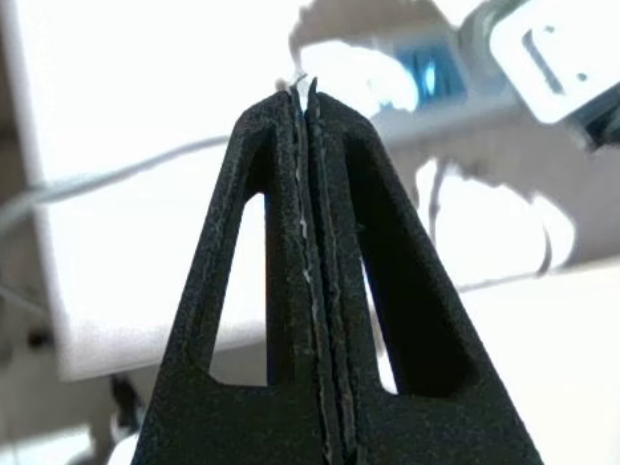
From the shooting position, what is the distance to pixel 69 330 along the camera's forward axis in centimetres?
39.9

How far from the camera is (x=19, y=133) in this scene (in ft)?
1.348

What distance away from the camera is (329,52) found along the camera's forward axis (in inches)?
19.12

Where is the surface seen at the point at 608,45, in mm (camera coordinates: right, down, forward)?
(108, -68, 321)

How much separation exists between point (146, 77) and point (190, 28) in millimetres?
40

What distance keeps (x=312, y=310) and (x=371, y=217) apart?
0.90 inches

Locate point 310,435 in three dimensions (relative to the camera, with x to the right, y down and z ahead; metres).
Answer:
(0.000, 0.018, 0.078)

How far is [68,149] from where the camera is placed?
416 millimetres

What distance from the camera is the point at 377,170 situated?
112 millimetres

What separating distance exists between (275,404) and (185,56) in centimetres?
39.2

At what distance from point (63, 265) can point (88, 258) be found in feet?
0.041

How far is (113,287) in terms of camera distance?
411mm

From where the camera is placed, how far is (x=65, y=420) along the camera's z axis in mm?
1024

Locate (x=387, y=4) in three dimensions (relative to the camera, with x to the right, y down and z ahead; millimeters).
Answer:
(45, -134, 508)

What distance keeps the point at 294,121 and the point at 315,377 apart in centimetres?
4.5

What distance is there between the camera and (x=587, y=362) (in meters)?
1.394

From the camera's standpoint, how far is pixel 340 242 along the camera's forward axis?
0.326 ft
